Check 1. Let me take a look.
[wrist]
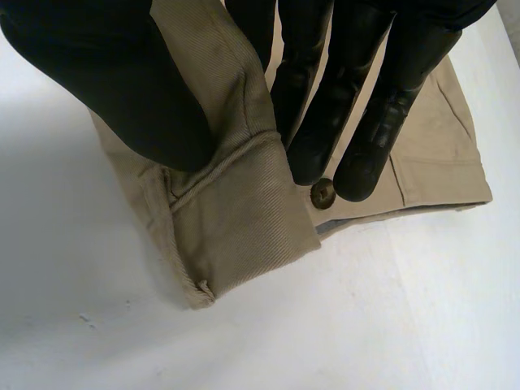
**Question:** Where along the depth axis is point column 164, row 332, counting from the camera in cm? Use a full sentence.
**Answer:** From the look of it, point column 164, row 332 is 13.7cm from the camera.

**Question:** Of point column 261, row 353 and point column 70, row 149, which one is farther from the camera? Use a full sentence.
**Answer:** Given point column 70, row 149 and point column 261, row 353, the farther one from the lens is point column 261, row 353.

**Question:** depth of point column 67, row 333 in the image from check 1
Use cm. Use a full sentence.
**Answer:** From the look of it, point column 67, row 333 in the image from check 1 is 12.0cm from the camera.

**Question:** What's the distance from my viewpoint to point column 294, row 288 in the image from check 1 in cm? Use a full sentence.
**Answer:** The camera's distance to point column 294, row 288 in the image from check 1 comes out to 18.0cm.

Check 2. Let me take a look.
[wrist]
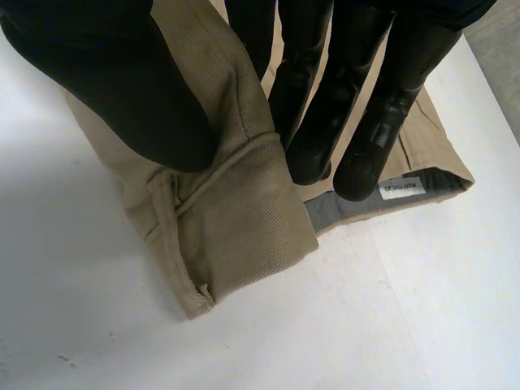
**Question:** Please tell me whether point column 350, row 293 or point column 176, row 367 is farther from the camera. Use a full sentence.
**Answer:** Between point column 350, row 293 and point column 176, row 367, the greater distance from the camera belongs to point column 350, row 293.

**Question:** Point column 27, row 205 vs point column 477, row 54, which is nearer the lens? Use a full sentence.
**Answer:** In the depth comparison of point column 27, row 205 and point column 477, row 54, the closer one is point column 27, row 205.

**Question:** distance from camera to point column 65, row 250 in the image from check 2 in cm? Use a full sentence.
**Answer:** The z-distance from the camera to point column 65, row 250 in the image from check 2 is 12.8cm.

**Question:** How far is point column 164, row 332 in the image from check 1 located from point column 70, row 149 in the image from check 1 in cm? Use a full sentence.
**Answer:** The distance separating point column 164, row 332 in the image from check 1 and point column 70, row 149 in the image from check 1 is roughly 8.8cm.

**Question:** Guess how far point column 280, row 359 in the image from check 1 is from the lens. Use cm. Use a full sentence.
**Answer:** Measured from the camera, point column 280, row 359 in the image from check 1 is 16.5cm away.

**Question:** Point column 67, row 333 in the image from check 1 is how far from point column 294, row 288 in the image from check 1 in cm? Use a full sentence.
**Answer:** Point column 294, row 288 in the image from check 1 and point column 67, row 333 in the image from check 1 are 11.0cm apart.

